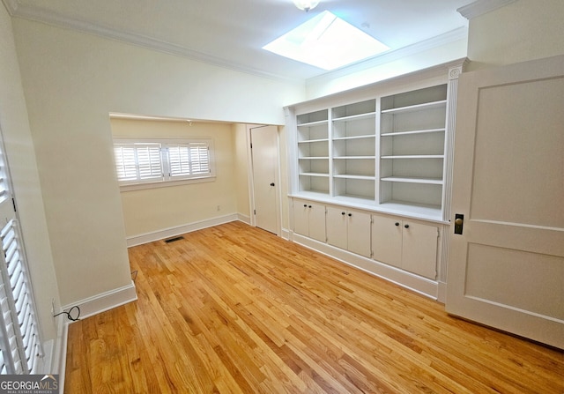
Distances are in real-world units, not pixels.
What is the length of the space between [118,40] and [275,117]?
2.09 metres

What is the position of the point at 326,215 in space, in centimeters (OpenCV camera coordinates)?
(65, 27, 364)

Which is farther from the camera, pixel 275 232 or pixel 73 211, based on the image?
pixel 275 232

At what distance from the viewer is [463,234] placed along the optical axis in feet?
7.04

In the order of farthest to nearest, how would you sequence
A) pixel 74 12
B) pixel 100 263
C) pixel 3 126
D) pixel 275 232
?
pixel 275 232 > pixel 100 263 > pixel 74 12 > pixel 3 126

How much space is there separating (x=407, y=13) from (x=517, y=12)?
2.62 feet

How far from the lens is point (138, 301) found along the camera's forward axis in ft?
8.89

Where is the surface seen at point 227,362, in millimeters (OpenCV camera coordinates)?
(-405, 1237, 1867)

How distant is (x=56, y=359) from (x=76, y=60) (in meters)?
2.42

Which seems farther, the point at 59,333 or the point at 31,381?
the point at 59,333

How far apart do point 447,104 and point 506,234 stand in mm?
1230

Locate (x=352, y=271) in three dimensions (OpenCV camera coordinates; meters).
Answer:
(0.89, 0.95, 3.18)

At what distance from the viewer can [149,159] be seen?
4.51 meters

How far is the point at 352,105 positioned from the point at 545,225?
256 cm

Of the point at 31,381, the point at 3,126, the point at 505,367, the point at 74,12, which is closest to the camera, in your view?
the point at 31,381

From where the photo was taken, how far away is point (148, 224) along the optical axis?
456 cm

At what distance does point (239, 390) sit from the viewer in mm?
1640

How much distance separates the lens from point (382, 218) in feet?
9.68

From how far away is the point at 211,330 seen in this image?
2223 mm

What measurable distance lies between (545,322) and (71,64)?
439 cm

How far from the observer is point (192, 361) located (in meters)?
1.89

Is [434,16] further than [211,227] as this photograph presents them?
No

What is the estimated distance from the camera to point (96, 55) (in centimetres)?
232
